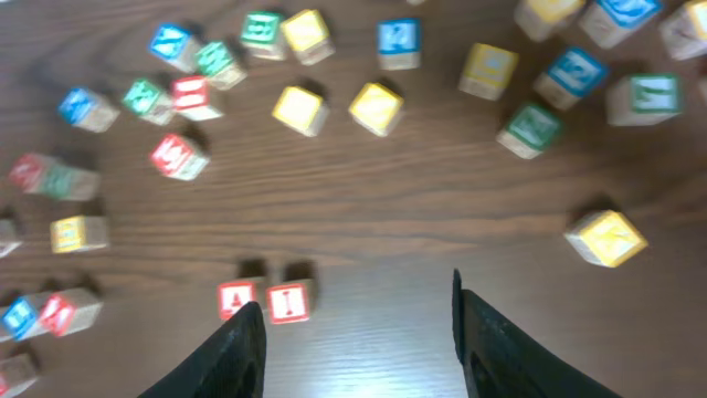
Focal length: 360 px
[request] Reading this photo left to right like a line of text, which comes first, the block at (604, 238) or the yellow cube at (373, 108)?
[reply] the yellow cube
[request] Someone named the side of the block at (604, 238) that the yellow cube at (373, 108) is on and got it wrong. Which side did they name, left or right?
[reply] right
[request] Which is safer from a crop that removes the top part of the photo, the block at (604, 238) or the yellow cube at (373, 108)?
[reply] the block
